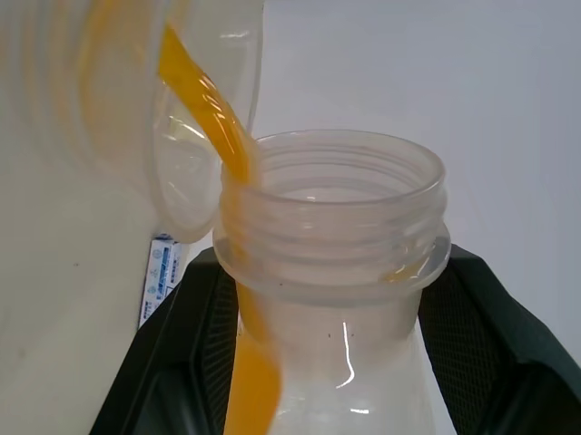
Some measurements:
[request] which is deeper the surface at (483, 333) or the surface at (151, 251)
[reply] the surface at (151, 251)
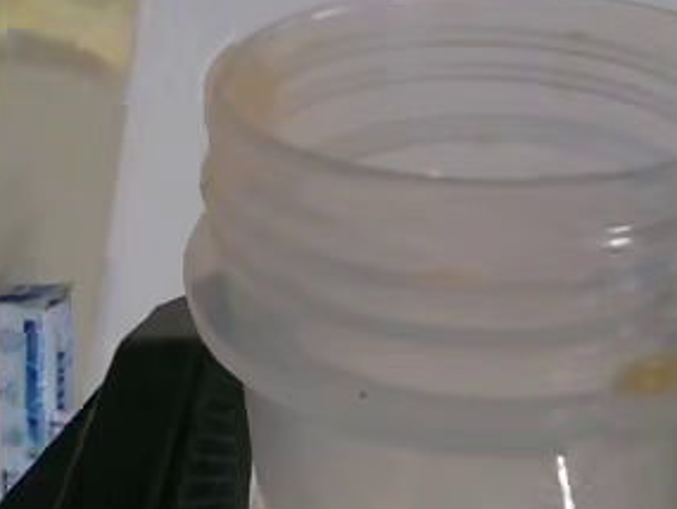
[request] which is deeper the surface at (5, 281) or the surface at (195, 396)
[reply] the surface at (5, 281)
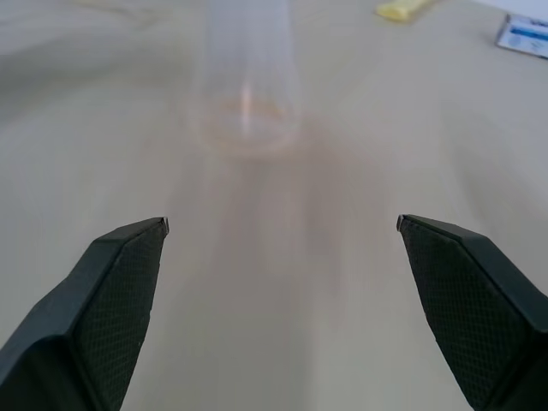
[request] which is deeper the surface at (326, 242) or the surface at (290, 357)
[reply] the surface at (326, 242)
